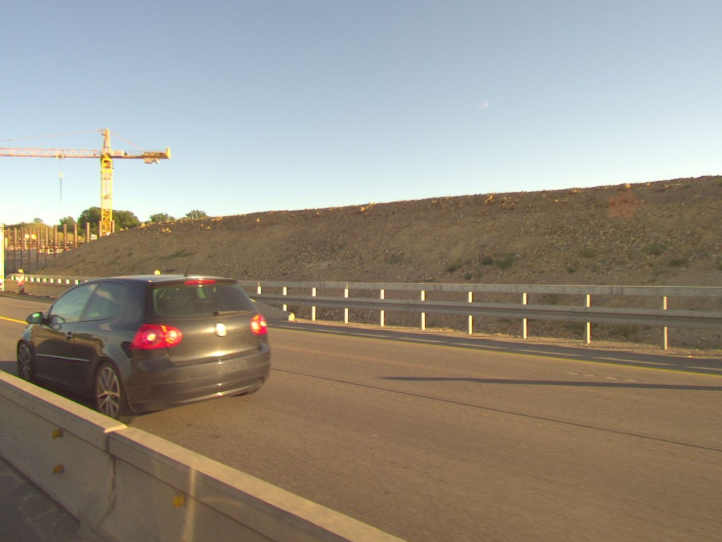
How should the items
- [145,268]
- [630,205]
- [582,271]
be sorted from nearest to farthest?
[582,271], [630,205], [145,268]

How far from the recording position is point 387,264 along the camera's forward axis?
833 inches

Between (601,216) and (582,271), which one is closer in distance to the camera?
(582,271)

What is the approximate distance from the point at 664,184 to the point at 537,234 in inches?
184

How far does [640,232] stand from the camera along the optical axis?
16.4 metres

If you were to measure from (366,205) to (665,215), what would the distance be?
48.7 feet

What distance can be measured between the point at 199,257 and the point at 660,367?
89.0 ft

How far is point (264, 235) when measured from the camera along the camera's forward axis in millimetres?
29470

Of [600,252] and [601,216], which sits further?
[601,216]

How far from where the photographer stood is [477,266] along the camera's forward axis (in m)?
17.6

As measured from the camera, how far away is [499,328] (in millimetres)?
13848

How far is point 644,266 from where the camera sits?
14832mm

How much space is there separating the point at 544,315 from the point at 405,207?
50.9 feet

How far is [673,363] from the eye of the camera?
7665 millimetres

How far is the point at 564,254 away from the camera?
55.3 ft

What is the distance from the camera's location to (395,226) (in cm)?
2366

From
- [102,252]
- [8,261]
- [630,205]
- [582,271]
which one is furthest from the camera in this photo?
[102,252]

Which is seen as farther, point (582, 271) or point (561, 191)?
point (561, 191)

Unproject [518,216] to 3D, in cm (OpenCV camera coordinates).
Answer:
(641, -217, 2034)

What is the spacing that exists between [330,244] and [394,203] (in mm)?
4314

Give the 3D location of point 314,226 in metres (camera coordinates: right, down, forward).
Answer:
(-2.58, -2.43, 27.56)

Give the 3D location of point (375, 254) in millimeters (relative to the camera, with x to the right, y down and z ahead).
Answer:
(642, -730, 22228)

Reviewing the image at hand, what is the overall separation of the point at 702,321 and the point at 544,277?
7.19 m
